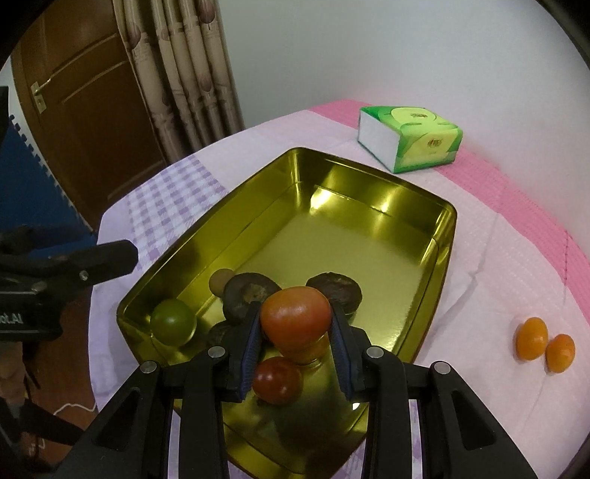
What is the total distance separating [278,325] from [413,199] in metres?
0.162

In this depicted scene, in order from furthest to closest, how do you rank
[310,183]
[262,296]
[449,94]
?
[449,94] > [310,183] > [262,296]

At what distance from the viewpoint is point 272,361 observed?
12.4cm

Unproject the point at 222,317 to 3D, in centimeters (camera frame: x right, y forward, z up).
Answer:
(-5.7, 16.7, -6.1)

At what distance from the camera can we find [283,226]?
0.222m

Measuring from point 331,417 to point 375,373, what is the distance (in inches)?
3.34

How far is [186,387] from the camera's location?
0.054 metres

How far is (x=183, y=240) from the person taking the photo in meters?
0.165

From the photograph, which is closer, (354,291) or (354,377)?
(354,377)

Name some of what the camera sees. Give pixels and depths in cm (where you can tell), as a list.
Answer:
- gold tin (440, 253)
- red tomato (295, 318): 9.4 cm

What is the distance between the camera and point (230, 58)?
0.756 meters

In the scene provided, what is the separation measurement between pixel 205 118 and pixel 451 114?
968 millimetres

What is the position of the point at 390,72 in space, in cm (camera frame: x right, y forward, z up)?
(19.7, 35.5, 34.7)

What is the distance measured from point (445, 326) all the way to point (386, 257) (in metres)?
0.080

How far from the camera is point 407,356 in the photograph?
105 millimetres

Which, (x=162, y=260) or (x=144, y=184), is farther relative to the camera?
(x=144, y=184)

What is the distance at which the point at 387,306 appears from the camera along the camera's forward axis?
0.162 meters

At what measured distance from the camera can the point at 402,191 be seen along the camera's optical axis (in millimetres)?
189
